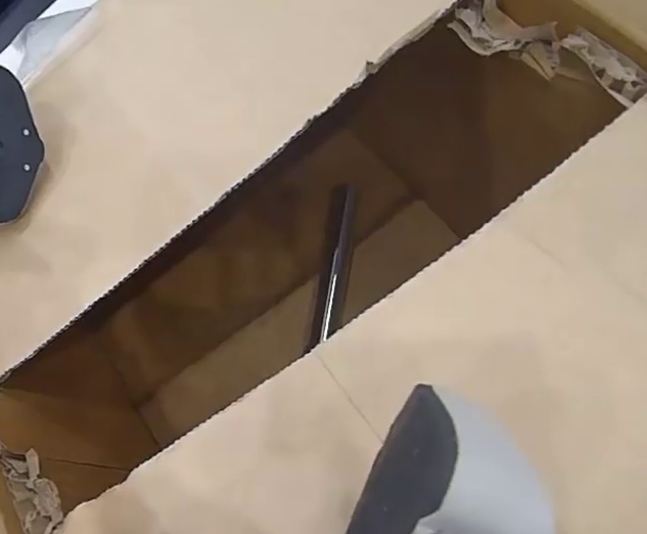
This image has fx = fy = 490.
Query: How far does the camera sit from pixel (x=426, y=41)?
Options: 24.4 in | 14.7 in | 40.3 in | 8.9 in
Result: 8.9 in
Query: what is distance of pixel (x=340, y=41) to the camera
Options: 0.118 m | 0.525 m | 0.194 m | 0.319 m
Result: 0.194 m
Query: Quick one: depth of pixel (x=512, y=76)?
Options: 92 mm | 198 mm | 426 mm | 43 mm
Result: 198 mm
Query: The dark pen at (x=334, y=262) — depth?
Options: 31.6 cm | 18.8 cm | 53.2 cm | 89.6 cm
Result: 31.6 cm
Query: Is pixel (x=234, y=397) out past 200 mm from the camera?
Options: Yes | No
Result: Yes
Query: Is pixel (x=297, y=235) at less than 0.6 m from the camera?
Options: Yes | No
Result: Yes
